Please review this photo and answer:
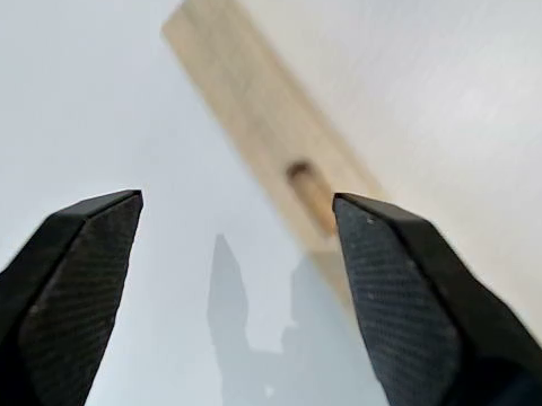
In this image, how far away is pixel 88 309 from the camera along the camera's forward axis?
2.62 inches

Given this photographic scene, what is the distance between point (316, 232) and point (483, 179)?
0.197 feet

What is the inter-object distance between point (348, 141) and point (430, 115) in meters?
0.030

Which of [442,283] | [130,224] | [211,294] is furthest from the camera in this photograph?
[211,294]

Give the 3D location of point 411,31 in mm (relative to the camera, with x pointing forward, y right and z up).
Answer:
(134, 53, 66)

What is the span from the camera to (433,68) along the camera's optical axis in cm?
13.2

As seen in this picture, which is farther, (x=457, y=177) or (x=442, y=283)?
(x=457, y=177)

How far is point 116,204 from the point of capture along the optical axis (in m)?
0.083

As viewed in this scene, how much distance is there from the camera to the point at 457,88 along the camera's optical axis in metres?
0.129

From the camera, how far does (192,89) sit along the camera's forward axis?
0.164m

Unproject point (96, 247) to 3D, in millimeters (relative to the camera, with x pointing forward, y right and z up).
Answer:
(70, -37, -9)

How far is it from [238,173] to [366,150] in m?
0.055

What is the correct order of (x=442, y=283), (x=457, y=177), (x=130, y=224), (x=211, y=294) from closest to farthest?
(x=442, y=283), (x=130, y=224), (x=457, y=177), (x=211, y=294)

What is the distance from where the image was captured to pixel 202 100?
0.531 feet

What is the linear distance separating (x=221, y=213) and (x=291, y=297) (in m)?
0.048

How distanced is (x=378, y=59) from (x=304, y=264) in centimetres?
8.7

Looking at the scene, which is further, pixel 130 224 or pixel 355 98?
pixel 355 98

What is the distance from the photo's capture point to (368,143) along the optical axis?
136mm

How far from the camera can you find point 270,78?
0.493 ft

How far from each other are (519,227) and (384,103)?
0.202ft

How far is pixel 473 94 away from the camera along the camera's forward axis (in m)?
0.127

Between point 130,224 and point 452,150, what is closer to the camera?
point 130,224

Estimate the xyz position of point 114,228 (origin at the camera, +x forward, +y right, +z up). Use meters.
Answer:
(0.081, -0.038, -0.006)
